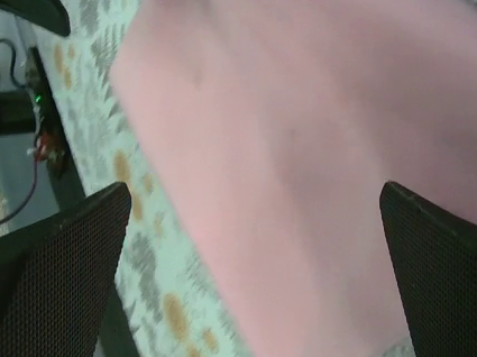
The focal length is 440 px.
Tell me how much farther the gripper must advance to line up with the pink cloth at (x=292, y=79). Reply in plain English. Projected onto the approach axis, the distance from the fingertips to the pink cloth comes to 9.1 cm.
